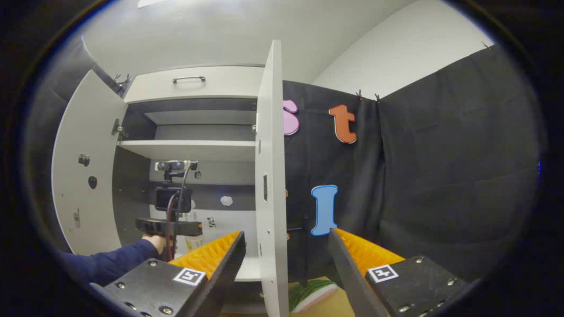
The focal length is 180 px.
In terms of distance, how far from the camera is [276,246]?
175 mm

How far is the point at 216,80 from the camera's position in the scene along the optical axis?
1.604ft

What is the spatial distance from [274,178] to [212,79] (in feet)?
1.622

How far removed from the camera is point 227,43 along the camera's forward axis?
4.373 feet

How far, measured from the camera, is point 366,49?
3.748ft

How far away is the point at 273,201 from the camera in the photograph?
18.8cm

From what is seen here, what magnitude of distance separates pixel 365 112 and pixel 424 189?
0.660 meters

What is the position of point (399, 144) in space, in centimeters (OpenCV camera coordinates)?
(69.1, -9.9, 83.9)

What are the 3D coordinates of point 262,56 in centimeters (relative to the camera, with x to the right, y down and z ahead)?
(-22.8, -129.1, 160.1)

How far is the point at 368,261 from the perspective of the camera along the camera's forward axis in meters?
0.081

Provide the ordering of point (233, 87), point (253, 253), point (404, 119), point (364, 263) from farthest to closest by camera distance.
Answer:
point (404, 119), point (253, 253), point (233, 87), point (364, 263)

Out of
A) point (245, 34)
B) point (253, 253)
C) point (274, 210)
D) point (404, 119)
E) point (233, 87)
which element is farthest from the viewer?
point (245, 34)

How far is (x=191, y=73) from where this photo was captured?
0.476 metres

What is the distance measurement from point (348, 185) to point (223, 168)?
68.9 cm

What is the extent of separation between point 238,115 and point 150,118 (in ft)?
1.308

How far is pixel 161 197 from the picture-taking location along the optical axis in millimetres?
272

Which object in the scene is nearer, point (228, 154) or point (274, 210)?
point (274, 210)

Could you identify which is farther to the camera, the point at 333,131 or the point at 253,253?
the point at 333,131

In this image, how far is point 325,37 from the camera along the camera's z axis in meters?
1.287

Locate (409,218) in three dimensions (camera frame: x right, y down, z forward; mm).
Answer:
(701, 370, 700)

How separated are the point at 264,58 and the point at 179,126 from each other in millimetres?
1486

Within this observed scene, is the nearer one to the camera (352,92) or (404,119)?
(404,119)

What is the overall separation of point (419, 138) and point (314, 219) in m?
0.779
